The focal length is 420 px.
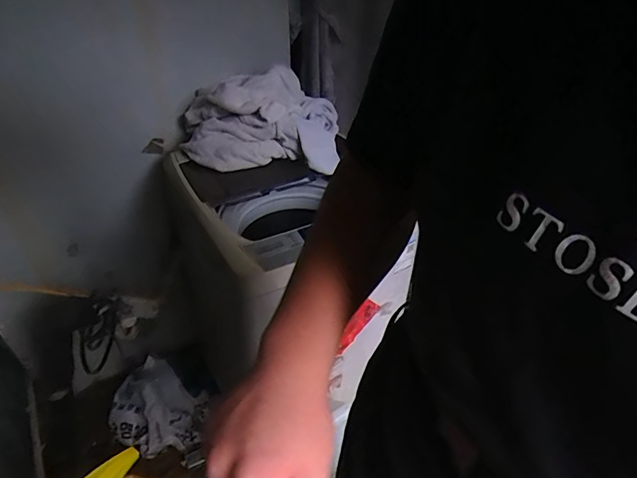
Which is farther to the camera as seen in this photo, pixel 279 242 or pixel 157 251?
pixel 157 251

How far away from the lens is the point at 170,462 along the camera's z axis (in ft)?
4.249

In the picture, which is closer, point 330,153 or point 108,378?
point 330,153

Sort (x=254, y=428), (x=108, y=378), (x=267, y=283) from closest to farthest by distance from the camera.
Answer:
(x=254, y=428) < (x=267, y=283) < (x=108, y=378)

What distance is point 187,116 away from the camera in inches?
43.15

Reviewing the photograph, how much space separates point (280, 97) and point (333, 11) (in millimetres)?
339

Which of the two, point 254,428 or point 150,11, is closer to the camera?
point 254,428

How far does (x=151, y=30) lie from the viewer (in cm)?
74.7

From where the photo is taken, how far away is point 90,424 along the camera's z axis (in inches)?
50.63

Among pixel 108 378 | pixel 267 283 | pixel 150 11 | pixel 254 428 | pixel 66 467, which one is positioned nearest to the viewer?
pixel 254 428

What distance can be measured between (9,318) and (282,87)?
904 millimetres

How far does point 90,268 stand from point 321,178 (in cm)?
68.2

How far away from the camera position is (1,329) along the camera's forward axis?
42.23 inches

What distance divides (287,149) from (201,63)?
0.297 m

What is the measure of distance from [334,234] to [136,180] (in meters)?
0.961

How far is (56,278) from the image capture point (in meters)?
1.134

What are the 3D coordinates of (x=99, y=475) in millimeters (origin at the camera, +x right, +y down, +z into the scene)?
(-191, 206, 369)

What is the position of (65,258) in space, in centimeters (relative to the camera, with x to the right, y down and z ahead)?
(-66.3, 5.2, 110.9)

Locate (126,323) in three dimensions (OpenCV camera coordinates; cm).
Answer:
(-47.0, 20.8, 103.5)

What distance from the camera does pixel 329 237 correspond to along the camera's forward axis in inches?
15.50

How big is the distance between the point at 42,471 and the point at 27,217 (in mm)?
644

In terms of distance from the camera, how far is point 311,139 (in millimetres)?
1056

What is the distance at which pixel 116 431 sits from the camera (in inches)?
52.16
